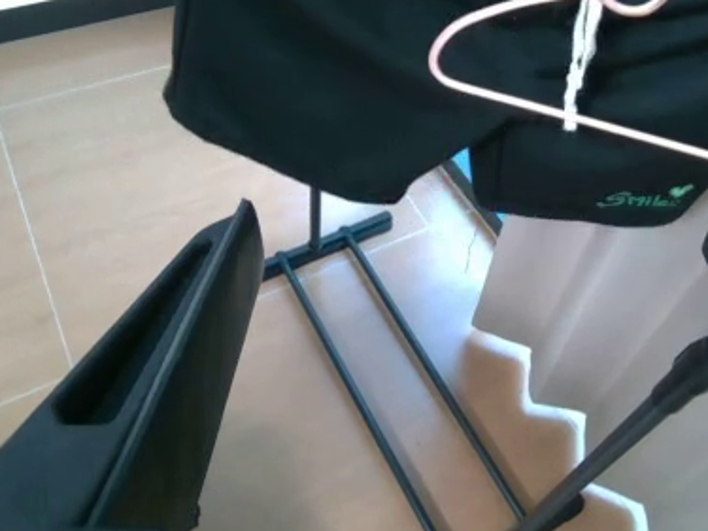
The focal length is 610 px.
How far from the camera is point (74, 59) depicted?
1.827 meters

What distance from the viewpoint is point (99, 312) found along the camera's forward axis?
1.372m

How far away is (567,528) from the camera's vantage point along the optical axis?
113.4cm

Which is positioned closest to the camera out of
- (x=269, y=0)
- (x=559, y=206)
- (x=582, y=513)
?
(x=269, y=0)

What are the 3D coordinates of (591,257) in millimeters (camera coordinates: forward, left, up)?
(907, -370, 11)

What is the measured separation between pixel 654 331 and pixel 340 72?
670 millimetres

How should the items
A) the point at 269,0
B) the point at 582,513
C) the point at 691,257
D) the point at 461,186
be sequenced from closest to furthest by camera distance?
the point at 269,0, the point at 691,257, the point at 582,513, the point at 461,186

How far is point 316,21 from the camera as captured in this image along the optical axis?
1.733 ft

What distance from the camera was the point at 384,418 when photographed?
1265 mm

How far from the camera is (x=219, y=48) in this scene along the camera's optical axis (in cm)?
58.9

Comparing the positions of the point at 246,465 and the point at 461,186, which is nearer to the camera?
the point at 246,465

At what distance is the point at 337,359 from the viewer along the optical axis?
1.320 metres

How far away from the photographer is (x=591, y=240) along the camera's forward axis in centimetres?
93.1

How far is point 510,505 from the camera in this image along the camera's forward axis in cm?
115.5

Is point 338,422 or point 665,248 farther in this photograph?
point 338,422

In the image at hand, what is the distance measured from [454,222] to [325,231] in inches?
12.98

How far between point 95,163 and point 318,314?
70.6cm

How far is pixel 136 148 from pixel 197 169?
0.168 metres

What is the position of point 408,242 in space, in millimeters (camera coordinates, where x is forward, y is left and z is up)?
(1514, -139, 56)

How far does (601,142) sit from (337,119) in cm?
26.1

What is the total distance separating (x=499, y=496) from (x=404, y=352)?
361 millimetres

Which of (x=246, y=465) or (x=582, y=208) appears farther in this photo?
(x=246, y=465)

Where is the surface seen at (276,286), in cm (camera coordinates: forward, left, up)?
(143.2, 17.2, -4.8)
